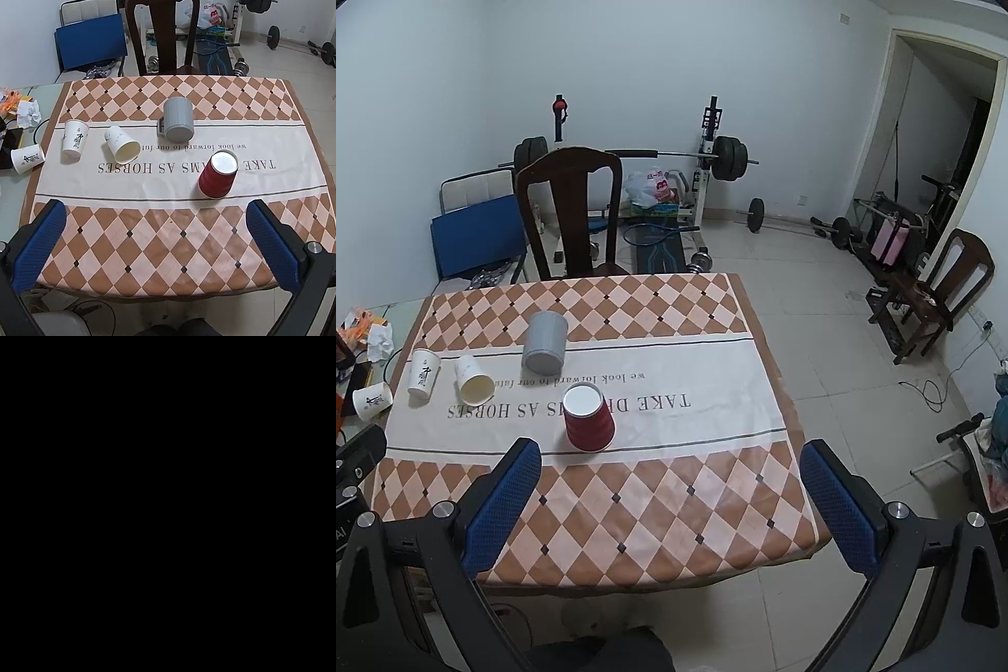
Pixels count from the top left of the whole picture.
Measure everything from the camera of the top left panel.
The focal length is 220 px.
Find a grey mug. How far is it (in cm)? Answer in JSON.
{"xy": [179, 123], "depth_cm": 54.9}
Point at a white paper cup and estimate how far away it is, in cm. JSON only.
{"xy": [121, 144], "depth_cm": 52.3}
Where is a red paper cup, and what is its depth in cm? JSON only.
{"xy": [218, 175], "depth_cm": 43.3}
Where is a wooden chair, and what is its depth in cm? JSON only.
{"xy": [162, 32], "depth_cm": 113.7}
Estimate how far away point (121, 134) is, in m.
0.557
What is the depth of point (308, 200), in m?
0.469
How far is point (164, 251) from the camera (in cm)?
43.2
